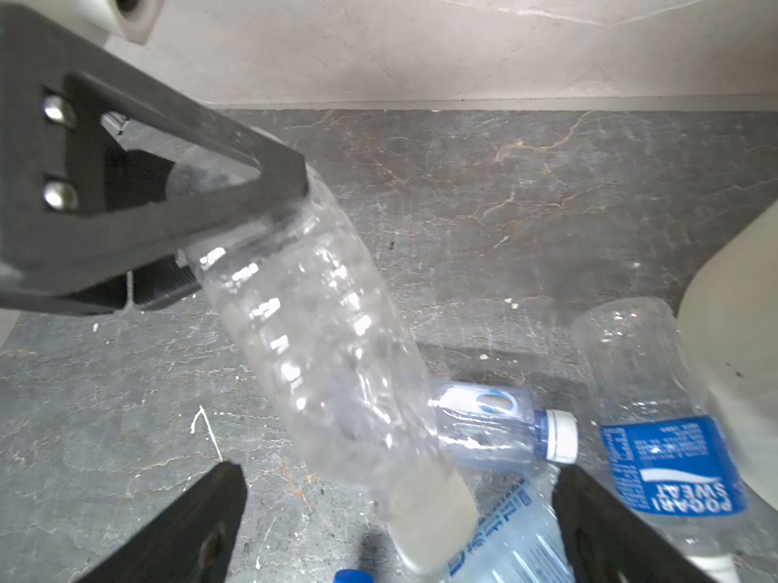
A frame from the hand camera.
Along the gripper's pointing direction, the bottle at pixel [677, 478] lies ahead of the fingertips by 6 cm.
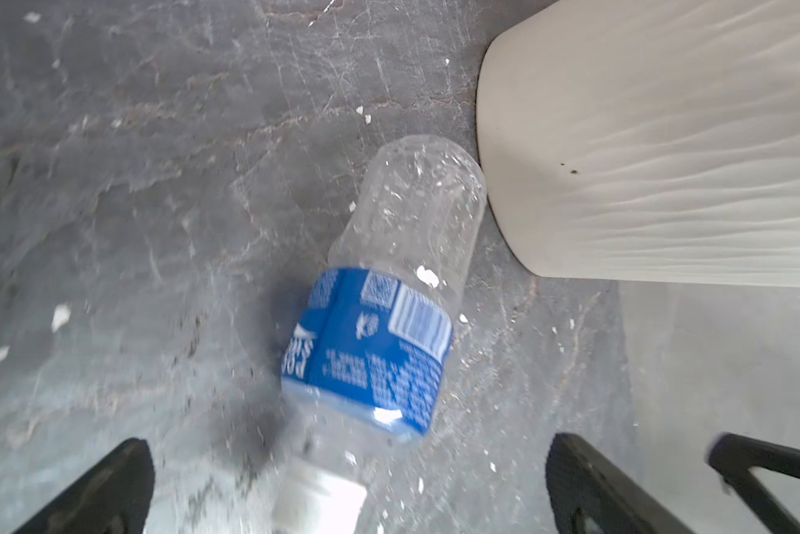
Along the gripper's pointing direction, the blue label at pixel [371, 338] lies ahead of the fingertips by 6 cm.
